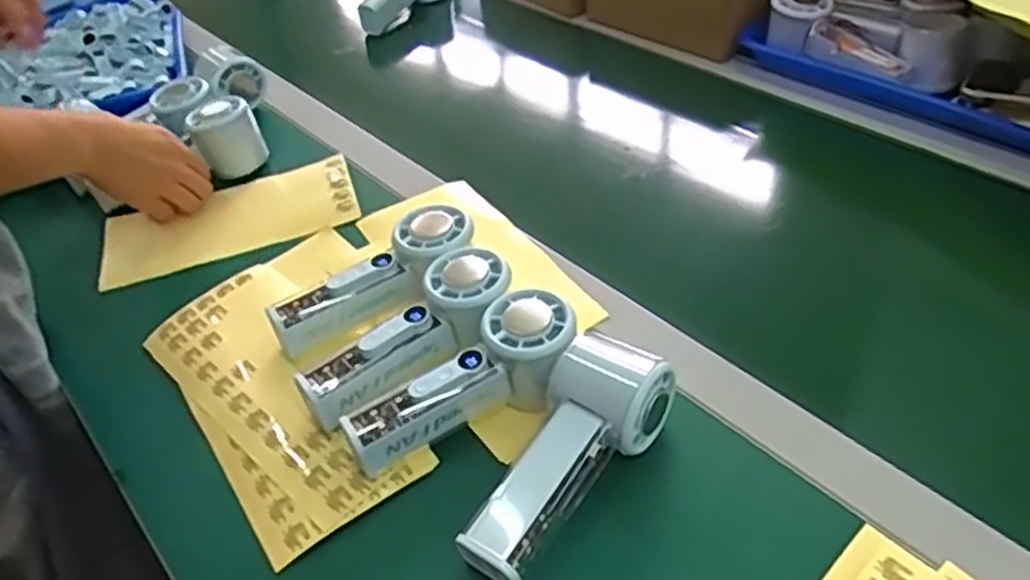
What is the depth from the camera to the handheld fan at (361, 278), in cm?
54.6
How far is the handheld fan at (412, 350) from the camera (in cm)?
50.5
